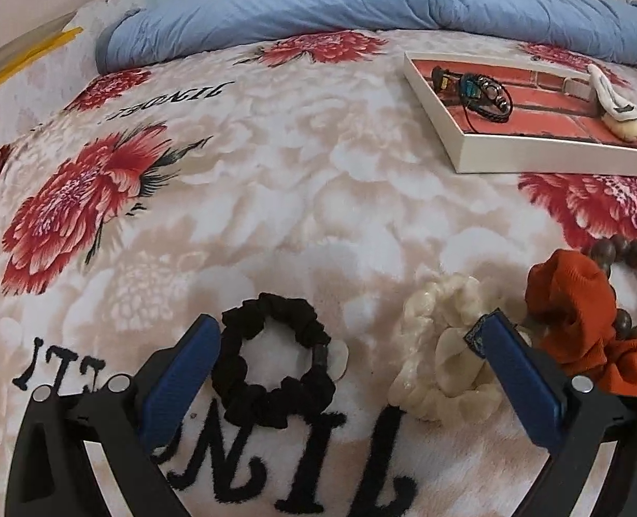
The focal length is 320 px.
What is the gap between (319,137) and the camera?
272 millimetres

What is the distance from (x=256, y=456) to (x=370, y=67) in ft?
1.551

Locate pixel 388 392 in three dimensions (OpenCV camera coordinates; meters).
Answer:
(0.030, 0.060, 0.131)

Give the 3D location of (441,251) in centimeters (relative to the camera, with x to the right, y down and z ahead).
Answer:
(7.2, -0.3, 17.9)

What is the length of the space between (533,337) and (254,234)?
176 mm

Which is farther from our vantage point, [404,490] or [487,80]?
[487,80]

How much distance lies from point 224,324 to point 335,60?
1.501 feet

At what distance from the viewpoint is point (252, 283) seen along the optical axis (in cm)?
18.1

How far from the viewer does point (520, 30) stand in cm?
51.1

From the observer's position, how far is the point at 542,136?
0.814ft

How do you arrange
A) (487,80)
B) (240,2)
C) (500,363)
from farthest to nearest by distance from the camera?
(240,2) → (487,80) → (500,363)

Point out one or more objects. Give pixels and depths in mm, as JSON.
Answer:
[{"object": "black scrunchie", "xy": [272, 358], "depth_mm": 151}, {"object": "orange scrunchie", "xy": [594, 321], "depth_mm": 84}, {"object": "cream scrunchie", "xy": [440, 354], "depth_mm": 129}]

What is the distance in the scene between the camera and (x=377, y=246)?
0.185 metres

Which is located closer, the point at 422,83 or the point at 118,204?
the point at 118,204

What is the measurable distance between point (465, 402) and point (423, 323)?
42 mm

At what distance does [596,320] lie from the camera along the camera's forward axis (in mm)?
84

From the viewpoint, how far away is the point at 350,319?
0.159m

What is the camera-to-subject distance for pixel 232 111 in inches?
13.56
